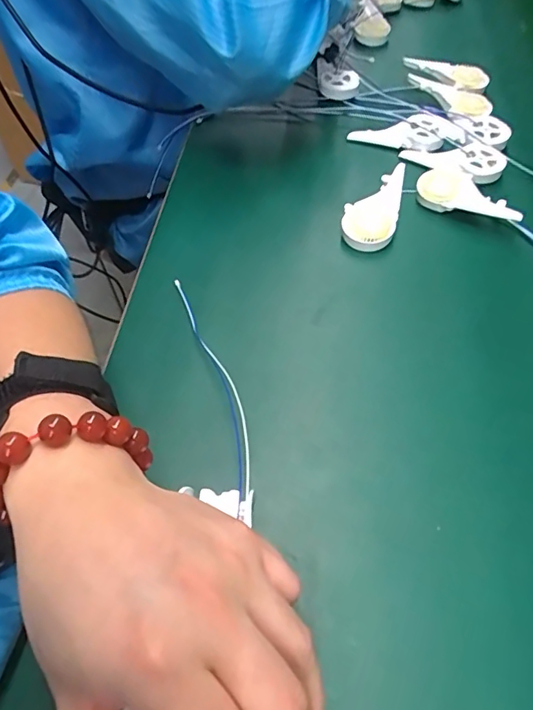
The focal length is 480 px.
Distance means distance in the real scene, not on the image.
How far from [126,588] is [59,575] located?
0.087 feet

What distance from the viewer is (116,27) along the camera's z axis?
16.87 inches

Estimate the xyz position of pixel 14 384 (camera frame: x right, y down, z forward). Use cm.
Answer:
(-12.1, 1.4, 23.3)

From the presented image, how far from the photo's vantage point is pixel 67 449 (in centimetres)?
21.4

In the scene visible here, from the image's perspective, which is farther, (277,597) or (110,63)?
(110,63)

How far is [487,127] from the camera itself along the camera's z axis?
0.480 meters

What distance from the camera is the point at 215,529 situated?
204mm

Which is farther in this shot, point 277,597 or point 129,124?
point 129,124

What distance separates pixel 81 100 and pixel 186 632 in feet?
1.799

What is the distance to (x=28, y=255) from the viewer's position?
0.296 metres

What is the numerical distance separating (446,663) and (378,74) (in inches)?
22.78

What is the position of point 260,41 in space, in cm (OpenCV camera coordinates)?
(-0.5, -26.2, 40.4)

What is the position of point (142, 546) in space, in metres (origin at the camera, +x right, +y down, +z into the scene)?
(-0.048, 0.074, 0.187)

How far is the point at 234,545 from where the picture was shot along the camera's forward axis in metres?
0.199

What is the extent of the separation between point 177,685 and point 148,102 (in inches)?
21.27

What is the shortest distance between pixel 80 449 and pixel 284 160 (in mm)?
378

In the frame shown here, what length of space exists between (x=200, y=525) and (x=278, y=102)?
490 mm

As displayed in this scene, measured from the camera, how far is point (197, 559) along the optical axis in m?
0.187

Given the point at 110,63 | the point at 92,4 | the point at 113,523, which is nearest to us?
the point at 113,523

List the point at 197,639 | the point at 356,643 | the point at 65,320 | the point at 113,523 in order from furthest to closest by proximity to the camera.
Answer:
the point at 65,320, the point at 356,643, the point at 113,523, the point at 197,639

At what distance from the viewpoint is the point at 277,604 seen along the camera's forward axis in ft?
0.644

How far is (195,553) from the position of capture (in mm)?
189

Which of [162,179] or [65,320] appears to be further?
[162,179]
